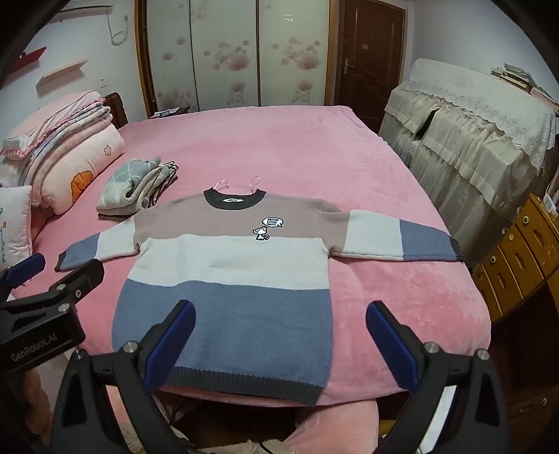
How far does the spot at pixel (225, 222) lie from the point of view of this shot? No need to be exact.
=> The spot at pixel (225, 222) appears at a camera distance of 51 centimetres.
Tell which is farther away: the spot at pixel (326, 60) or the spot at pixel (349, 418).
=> Of the two, the spot at pixel (326, 60) and the spot at pixel (349, 418), the farther is the spot at pixel (326, 60).
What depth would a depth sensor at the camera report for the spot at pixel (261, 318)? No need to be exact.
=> Along the camera's viewing axis, the spot at pixel (261, 318) is 34 centimetres out.
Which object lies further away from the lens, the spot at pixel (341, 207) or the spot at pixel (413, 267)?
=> Between the spot at pixel (413, 267) and the spot at pixel (341, 207), the one that lies farther from the camera is the spot at pixel (341, 207).
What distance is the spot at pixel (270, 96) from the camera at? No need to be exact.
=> The spot at pixel (270, 96) lies at roughly 186 centimetres from the camera.
